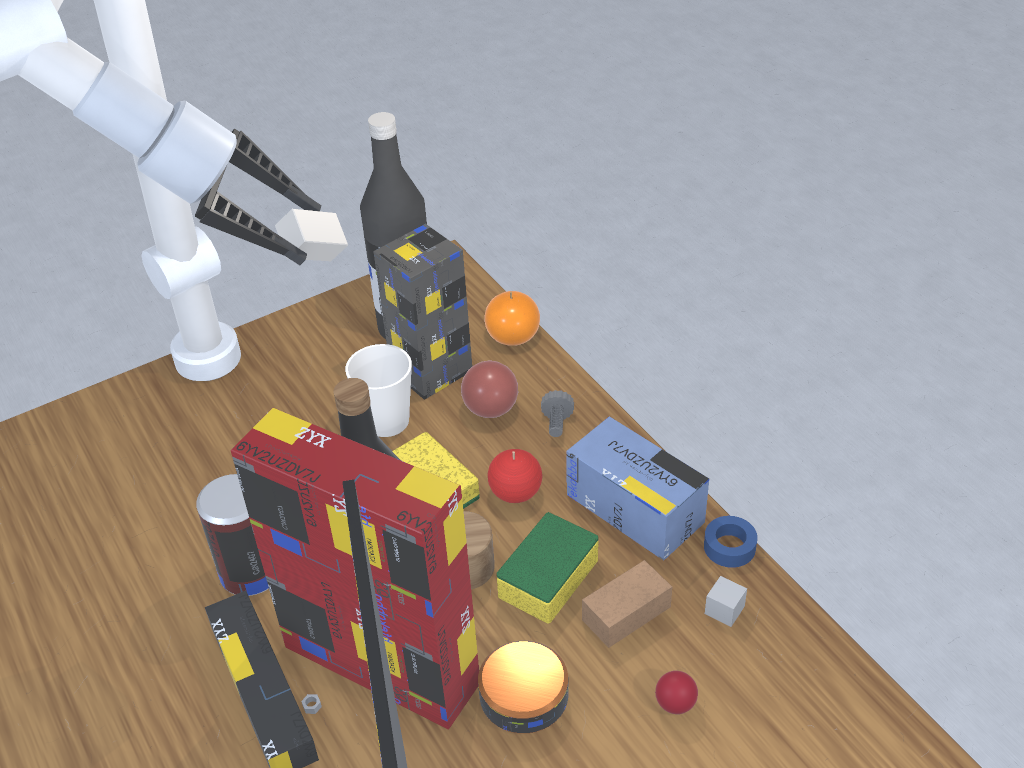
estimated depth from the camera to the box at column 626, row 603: 4.1ft
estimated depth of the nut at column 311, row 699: 4.0ft
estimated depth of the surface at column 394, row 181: 4.7ft
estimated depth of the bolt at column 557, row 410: 4.8ft
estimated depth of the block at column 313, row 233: 3.7ft
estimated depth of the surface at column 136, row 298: 9.8ft
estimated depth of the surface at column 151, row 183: 4.5ft
